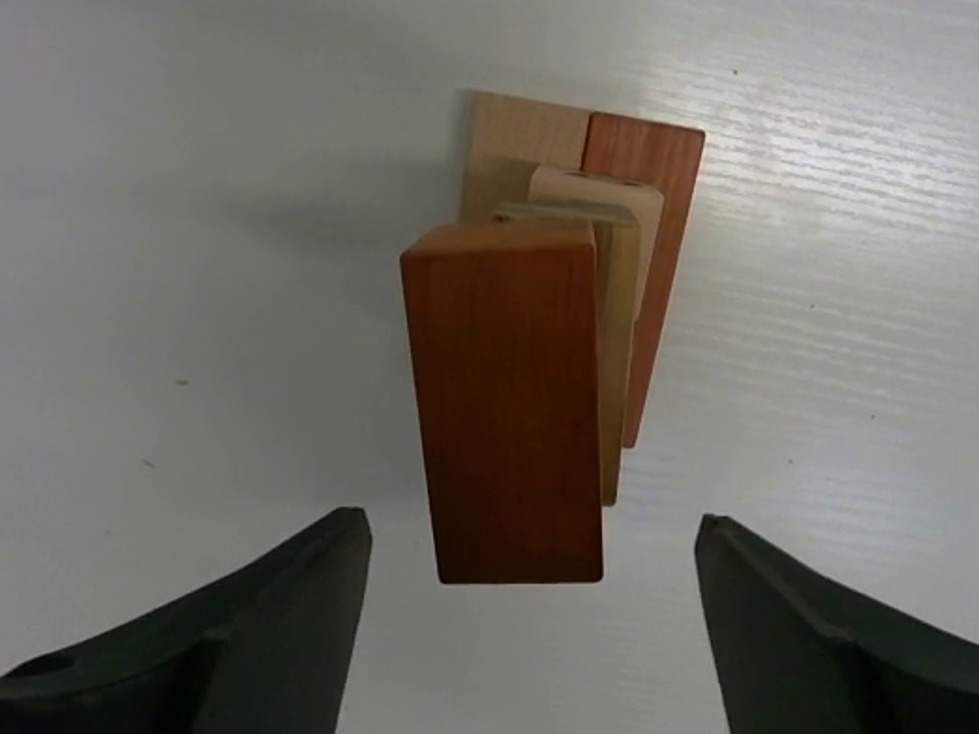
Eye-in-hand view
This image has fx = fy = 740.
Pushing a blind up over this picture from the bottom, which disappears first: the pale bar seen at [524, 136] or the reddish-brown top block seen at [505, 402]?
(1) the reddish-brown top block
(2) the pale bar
1
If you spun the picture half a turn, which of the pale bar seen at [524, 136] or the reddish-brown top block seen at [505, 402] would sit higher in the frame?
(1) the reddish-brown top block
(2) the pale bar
1
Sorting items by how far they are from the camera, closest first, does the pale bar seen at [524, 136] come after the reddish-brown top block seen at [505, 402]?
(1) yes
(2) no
1
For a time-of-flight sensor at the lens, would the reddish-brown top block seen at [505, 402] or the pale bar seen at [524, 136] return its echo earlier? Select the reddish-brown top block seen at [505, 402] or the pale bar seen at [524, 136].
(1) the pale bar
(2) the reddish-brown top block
2
